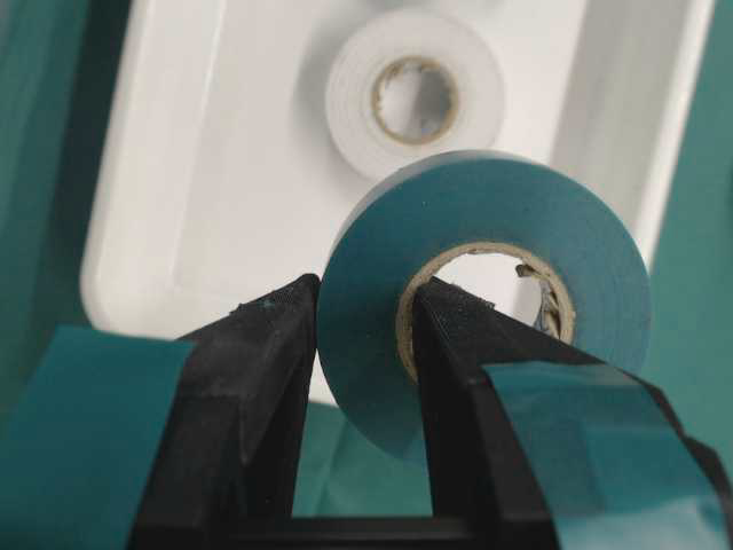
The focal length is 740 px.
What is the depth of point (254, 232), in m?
0.340
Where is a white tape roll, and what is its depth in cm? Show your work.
Pixel: (416, 91)
Edges: (327, 112), (495, 62)
Apparent size = √((495 - 327)² + (112 - 62)²) = 175 px
Actual size ≈ 7.4 cm
Distance = focal length · actual size / apparent size = 740 · 7.4 / 175 = 31.3 cm
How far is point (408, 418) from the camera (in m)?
0.133
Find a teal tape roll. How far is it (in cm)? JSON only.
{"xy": [449, 201], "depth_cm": 12.0}
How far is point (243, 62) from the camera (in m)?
0.333
